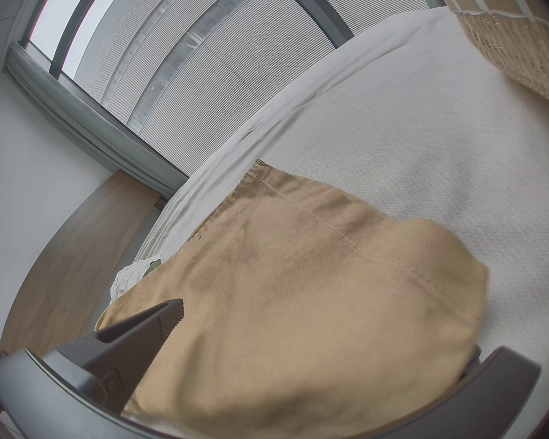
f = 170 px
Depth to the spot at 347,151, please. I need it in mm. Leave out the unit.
136
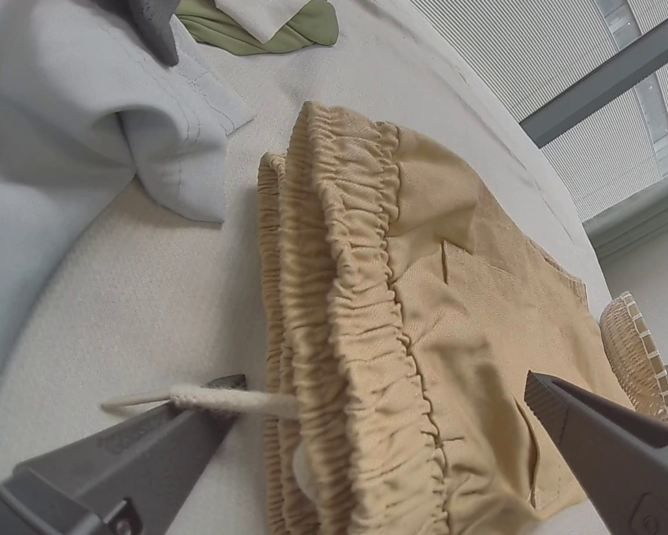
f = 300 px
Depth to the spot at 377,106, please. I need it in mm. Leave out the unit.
212
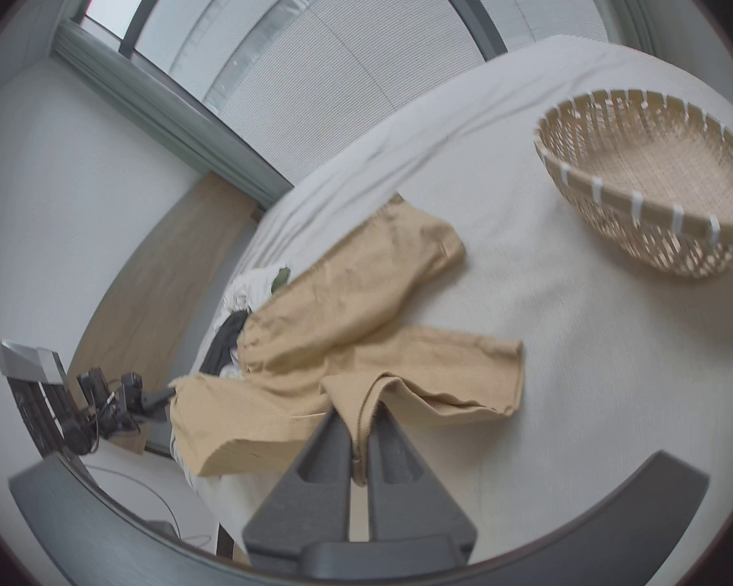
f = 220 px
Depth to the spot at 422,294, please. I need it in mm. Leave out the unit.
261
